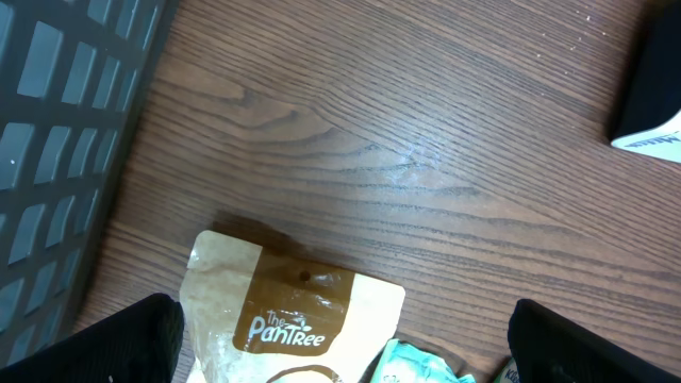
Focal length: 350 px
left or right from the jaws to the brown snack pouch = Left
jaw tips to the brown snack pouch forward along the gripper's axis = 0.097 m
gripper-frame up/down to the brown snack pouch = Down 0.103 m
